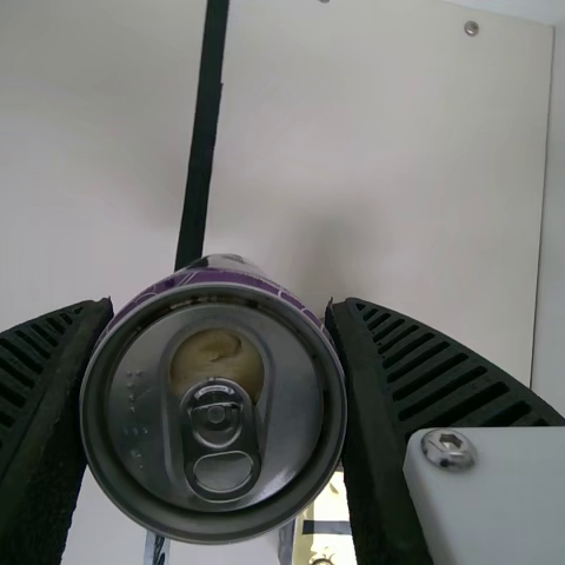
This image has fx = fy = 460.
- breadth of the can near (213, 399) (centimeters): 5.6
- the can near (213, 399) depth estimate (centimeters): 9.2
